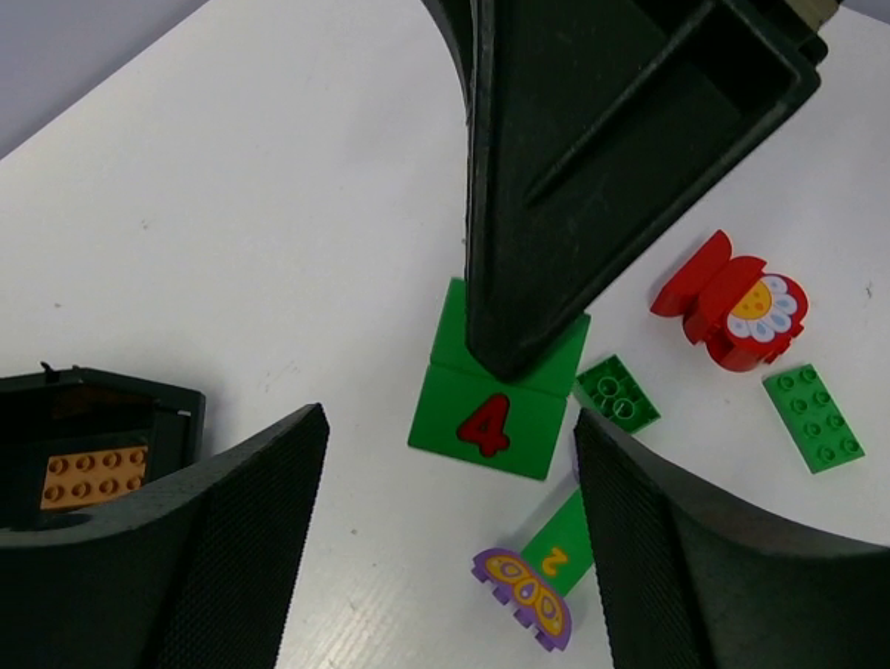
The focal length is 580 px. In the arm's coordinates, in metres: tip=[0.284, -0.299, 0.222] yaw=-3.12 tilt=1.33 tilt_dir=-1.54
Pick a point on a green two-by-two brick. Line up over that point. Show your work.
Green two-by-two brick: at (462, 385)
Where the gripper would land: (448, 420)
Error right in the picture ≈ 0.005 m
Error up in the picture ≈ -0.001 m
Picture right, in the arm's axes = (cos(yaw), sin(yaw)) = (cos(-3.12), sin(-3.12)) = (-1.000, -0.022)
Picture up, in the arm's axes = (-sin(yaw), cos(yaw)) = (0.022, -1.000)
Move = error right * picture right + error up * picture up = 0.005 * (-1.000, -0.022) + (-0.001) * (0.022, -1.000) = (-0.005, 0.001) m
Goal = tip + move = (0.284, -0.299) + (-0.005, 0.001) = (0.279, -0.298) m
Length of the move = sqrt((-0.005)^2 + 0.001^2) = 0.005 m
Already lined up (within 0.02 m)? 0.005 < 0.02, so yes
